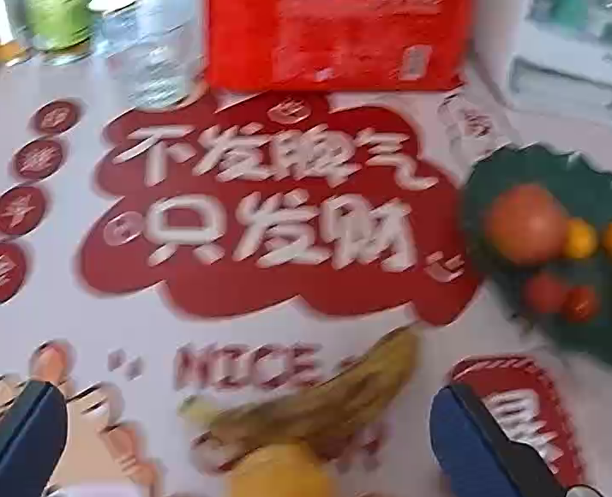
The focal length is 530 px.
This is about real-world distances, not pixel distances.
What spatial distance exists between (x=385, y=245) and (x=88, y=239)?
0.762 ft

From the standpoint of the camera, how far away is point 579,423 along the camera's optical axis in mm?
325

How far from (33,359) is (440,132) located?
1.409ft

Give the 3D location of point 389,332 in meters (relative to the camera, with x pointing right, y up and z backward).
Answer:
(0.054, -0.053, -0.335)

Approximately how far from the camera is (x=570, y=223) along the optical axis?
0.41m

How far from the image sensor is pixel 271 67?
503 millimetres

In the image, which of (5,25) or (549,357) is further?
(5,25)

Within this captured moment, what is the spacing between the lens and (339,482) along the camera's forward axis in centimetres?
28.8

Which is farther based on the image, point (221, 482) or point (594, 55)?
point (594, 55)

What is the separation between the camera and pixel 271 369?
333 mm

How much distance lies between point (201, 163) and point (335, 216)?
0.13m

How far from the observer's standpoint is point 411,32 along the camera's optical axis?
0.50 m

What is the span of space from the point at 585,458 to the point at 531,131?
36.9 cm

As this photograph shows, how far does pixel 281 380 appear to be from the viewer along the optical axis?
329mm

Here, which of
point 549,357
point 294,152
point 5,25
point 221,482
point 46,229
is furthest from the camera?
point 5,25

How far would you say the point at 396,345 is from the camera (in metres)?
0.32

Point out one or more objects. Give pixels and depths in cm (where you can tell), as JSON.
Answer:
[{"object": "dark green plate", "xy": [503, 175]}, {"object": "spotted banana", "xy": [319, 402], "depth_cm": 28.6}]

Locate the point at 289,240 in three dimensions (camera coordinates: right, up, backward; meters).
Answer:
(-0.013, 0.006, -0.407)
